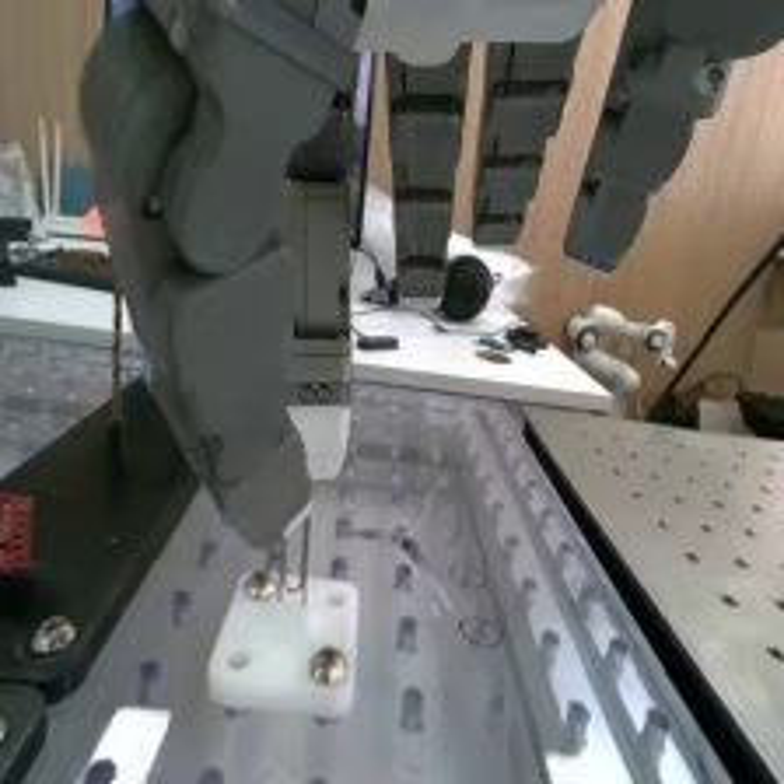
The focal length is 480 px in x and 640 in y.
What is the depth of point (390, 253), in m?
1.01
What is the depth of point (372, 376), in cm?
65.1
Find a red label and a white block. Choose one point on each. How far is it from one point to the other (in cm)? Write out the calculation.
Red label: at (15, 509), depth ≈ 13.6 cm
White block: at (264, 656), depth ≈ 13.3 cm
Gap across the image ≈ 7.8 cm
Depth gap = 13.6 - 13.3 = 0.3 cm
Distance = √(gap across the image² + depth gap²) = √(7.8² + 0.3²) = 7.8 cm
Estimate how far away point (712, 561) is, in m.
0.23
